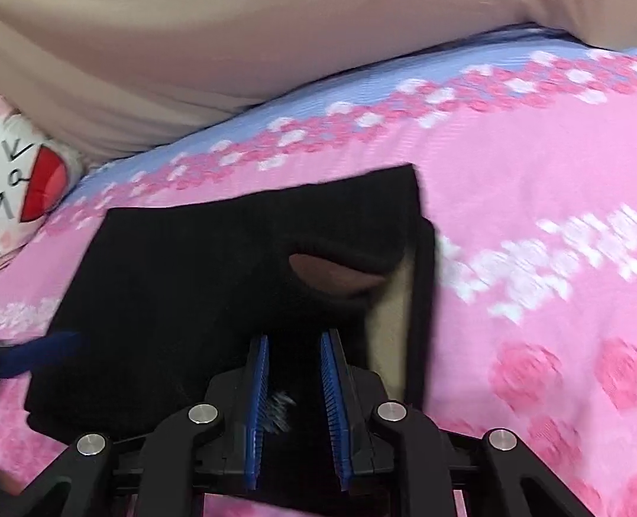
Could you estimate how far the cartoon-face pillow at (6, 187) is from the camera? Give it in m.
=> 0.596 m.
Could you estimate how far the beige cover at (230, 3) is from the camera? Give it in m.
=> 0.374 m.
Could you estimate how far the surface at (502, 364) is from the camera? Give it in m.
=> 0.167 m.
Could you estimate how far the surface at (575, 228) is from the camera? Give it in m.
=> 0.201 m.
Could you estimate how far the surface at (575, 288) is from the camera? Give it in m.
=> 0.175 m.
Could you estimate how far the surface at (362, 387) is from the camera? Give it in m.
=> 0.093 m.
